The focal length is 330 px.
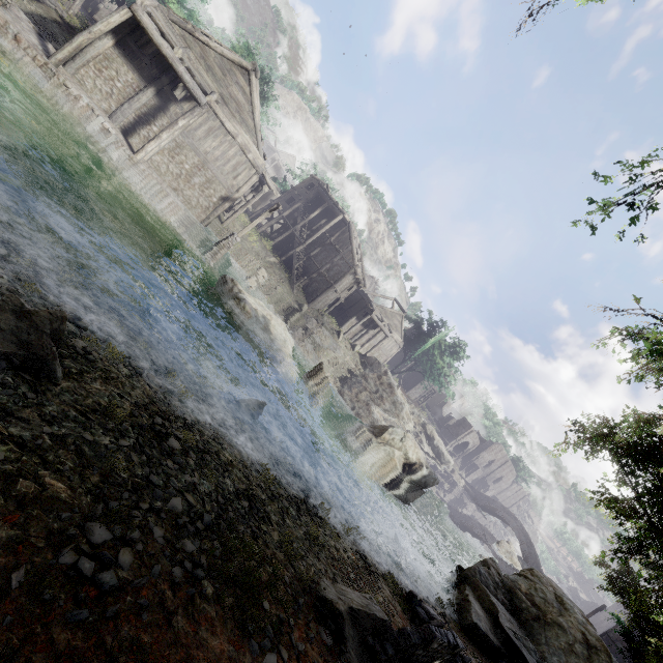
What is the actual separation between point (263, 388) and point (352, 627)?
410 inches

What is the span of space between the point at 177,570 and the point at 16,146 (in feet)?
45.8

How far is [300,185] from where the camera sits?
124 ft

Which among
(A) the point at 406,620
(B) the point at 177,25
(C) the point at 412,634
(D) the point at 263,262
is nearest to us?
(C) the point at 412,634

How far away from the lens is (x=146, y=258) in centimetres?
1356

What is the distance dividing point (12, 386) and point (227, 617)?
137 inches

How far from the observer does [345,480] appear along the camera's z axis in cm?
1579

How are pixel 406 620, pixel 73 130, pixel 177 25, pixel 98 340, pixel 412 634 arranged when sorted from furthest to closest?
pixel 177 25 > pixel 73 130 > pixel 406 620 > pixel 98 340 > pixel 412 634

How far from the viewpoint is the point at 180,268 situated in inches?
644

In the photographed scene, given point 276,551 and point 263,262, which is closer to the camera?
point 276,551

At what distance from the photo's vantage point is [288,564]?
5430 millimetres

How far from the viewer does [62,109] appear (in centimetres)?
1641

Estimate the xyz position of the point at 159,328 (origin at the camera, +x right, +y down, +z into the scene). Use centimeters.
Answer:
(-507, -8, 974)

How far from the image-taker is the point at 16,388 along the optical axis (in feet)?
12.5

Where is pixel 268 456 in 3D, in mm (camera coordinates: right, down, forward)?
(-1716, 3418, 9078)

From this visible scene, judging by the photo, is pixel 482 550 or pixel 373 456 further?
pixel 482 550

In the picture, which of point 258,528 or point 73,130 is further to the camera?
point 73,130

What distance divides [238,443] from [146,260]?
363 inches

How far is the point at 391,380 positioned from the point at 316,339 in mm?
12544

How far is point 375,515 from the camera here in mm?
14914

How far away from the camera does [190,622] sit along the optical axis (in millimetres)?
3090

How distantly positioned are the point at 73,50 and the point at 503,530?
104m

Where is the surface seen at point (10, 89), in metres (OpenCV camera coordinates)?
(-12.82, -9.67, 13.26)
